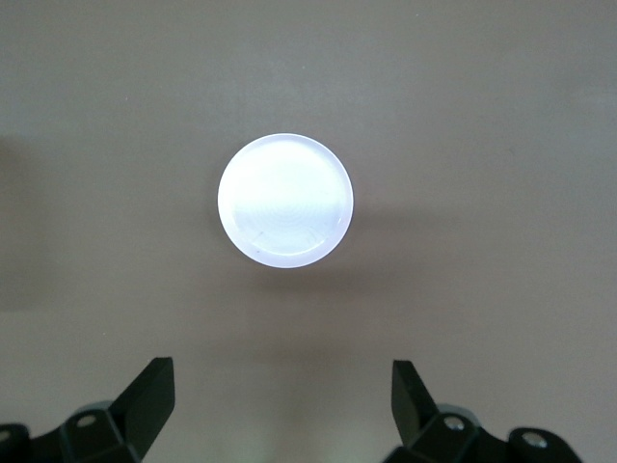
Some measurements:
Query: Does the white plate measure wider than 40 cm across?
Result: No
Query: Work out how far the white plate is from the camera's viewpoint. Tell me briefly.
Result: It's about 51.2 cm away.
